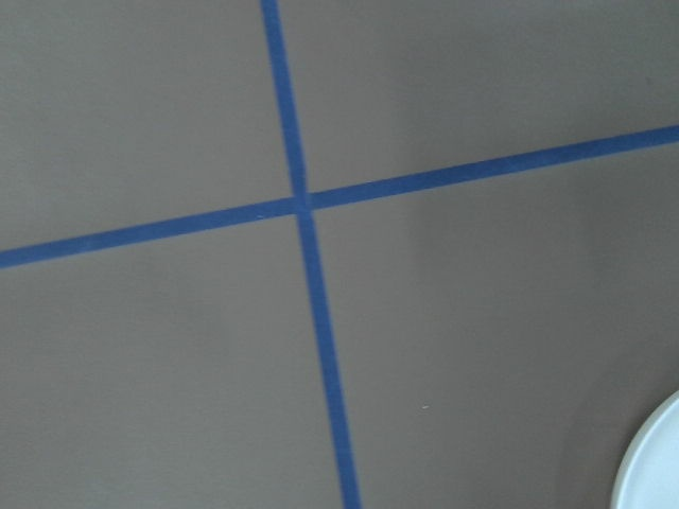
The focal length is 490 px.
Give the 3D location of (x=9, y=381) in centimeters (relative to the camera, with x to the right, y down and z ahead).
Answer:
(-19.0, 7.2, 28.2)

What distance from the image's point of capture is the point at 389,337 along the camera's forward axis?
28.1 centimetres

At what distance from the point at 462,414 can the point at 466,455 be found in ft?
0.077

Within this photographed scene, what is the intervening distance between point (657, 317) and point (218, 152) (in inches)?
10.60

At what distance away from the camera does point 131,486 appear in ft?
0.918

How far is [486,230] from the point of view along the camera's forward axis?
282 millimetres

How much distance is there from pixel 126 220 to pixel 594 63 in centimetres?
28.5

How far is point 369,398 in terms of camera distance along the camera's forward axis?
28.1 cm

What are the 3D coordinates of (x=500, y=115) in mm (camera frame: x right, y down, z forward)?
(93, -82, 284)

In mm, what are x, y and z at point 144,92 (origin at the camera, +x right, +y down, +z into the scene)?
(-113, -95, 286)

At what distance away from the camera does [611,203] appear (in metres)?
0.282

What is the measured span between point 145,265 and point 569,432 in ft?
0.852

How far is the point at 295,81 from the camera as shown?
28.6 centimetres

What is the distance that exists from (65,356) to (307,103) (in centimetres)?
20.2

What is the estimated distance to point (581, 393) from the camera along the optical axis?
0.280m

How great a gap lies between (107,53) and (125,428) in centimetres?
21.8

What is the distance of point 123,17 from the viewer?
0.288 metres

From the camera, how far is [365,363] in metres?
0.281
